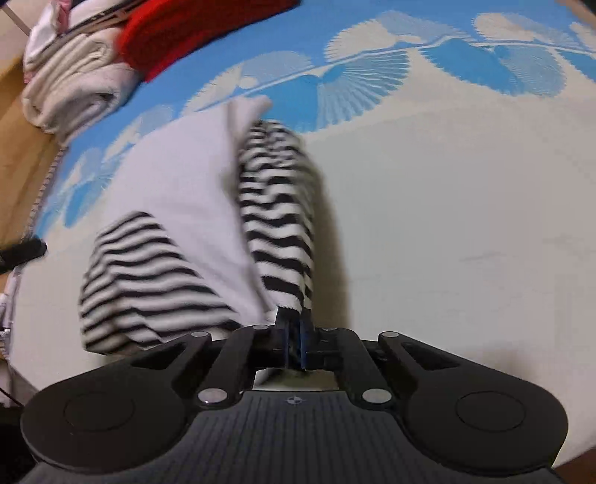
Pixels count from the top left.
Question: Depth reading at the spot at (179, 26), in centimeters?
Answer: 57.6cm

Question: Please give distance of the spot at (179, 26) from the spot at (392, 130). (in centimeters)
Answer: 76.5cm

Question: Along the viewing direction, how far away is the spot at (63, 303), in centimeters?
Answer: 41.1cm

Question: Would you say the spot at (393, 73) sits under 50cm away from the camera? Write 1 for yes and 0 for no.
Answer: 1

